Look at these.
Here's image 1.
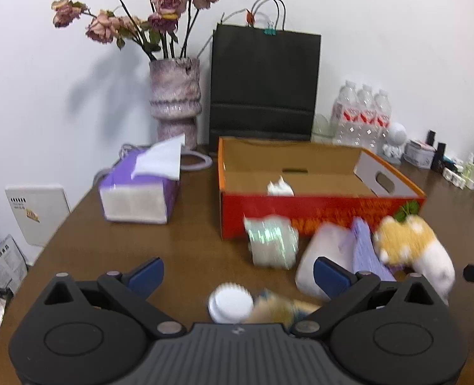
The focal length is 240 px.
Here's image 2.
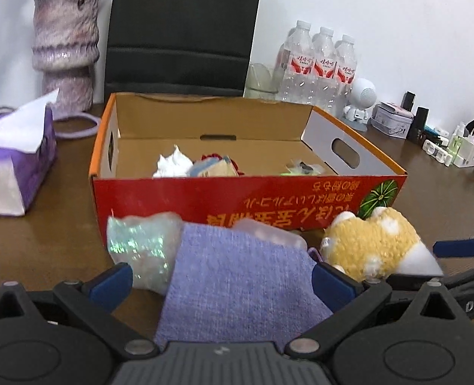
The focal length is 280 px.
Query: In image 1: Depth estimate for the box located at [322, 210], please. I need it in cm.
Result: 27.5 cm
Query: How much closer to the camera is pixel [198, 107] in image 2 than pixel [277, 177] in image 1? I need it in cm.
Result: 7.3 cm
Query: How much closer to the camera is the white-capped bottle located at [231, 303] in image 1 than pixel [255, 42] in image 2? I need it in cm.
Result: 37.1 cm
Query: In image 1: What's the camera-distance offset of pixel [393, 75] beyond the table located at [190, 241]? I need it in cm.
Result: 28.1 cm
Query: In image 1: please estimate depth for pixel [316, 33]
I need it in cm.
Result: 52.8 cm
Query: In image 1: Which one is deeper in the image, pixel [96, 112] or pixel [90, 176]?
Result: pixel [90, 176]
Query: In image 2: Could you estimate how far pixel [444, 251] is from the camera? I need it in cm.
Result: 23.4 cm
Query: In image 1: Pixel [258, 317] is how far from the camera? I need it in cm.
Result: 17.7 cm
